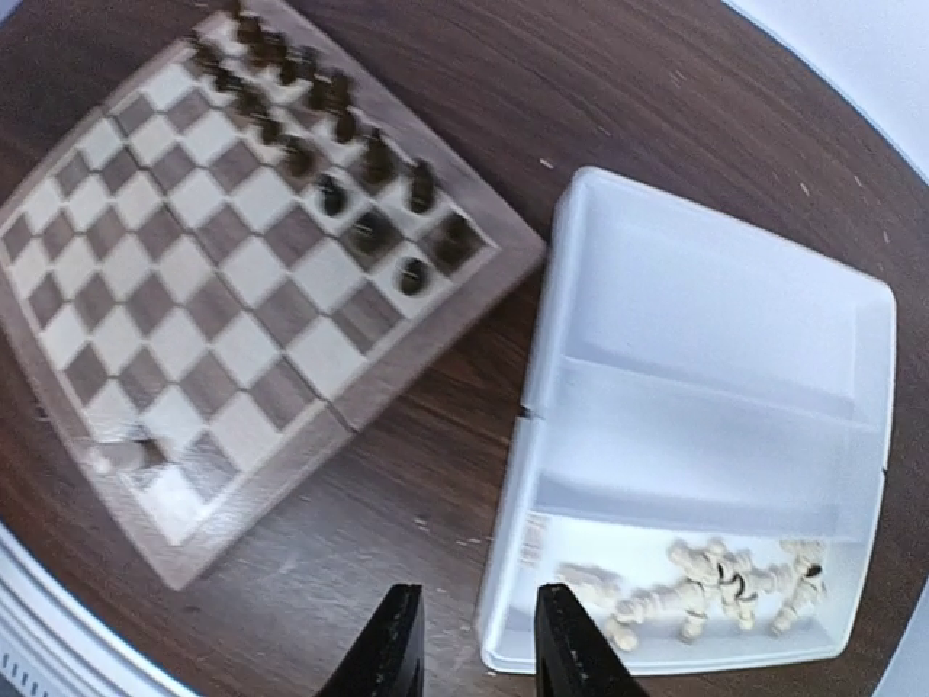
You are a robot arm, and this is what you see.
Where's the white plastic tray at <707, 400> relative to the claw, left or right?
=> Right.
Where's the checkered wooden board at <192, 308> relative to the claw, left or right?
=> Left.
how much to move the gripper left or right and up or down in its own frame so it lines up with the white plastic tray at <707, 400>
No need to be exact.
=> 15 cm to the right, then 6 cm down.
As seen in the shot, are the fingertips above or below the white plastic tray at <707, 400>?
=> Below.
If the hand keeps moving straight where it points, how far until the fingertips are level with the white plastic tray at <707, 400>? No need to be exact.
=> About 19 cm.
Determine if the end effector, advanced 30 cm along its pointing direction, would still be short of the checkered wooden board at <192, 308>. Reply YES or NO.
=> NO.
